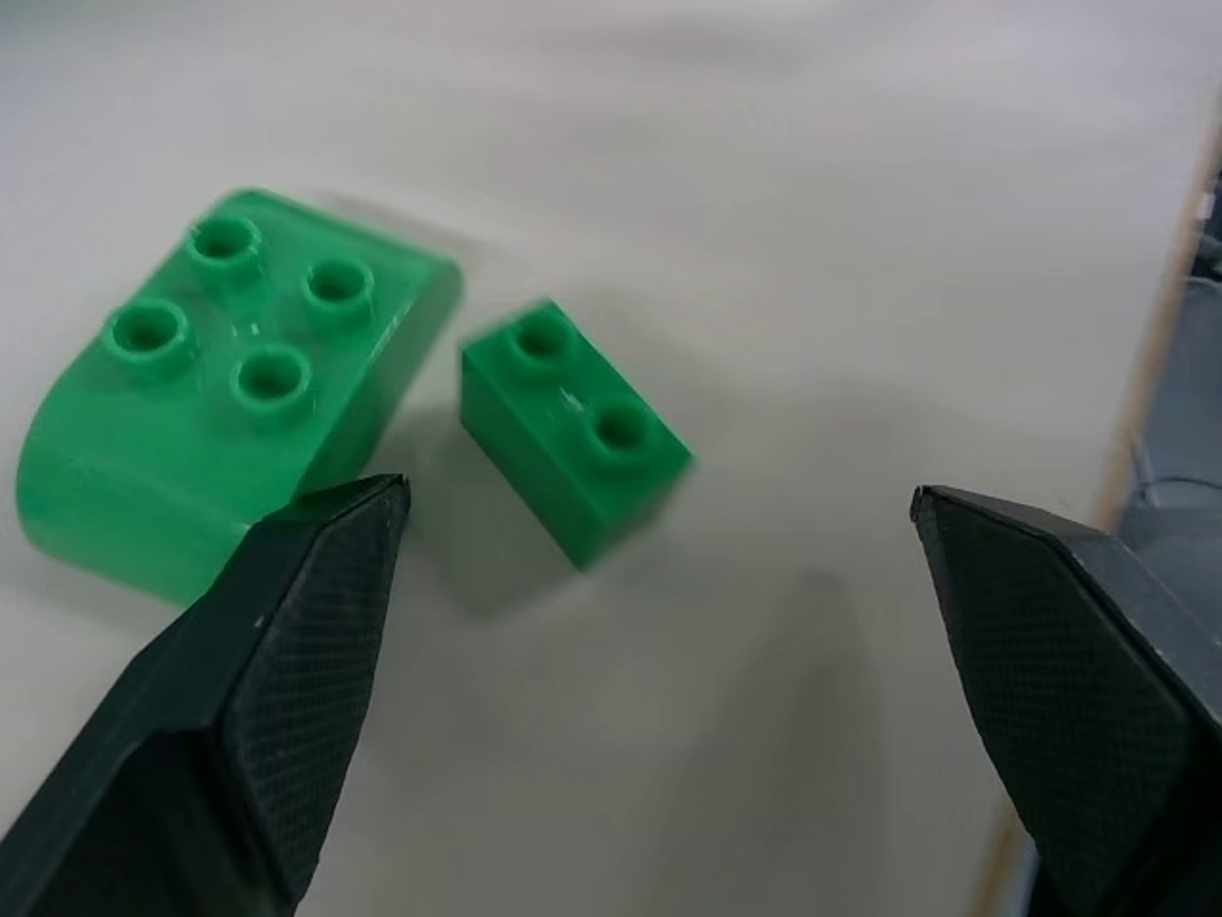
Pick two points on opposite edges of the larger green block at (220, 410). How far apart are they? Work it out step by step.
Actual size ≈ 5.7 cm
Opposite edges: (89, 568), (369, 232)
Size in pixels = √((369 − 89)² + (568 − 232)²) = 437 px
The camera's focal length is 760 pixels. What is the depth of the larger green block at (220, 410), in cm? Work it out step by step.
Distance = focal length × actual size ÷ size in pixels = 760 × 5.7 ÷ 437 = 9.9 cm
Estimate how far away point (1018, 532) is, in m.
0.077
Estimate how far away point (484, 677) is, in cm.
9.6
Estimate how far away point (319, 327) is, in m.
0.099
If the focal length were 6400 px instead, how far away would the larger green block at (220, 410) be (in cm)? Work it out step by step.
Distance = focal length × actual size ÷ size in pixels = 6400 × 5.7 ÷ 437 = 83.5 cm
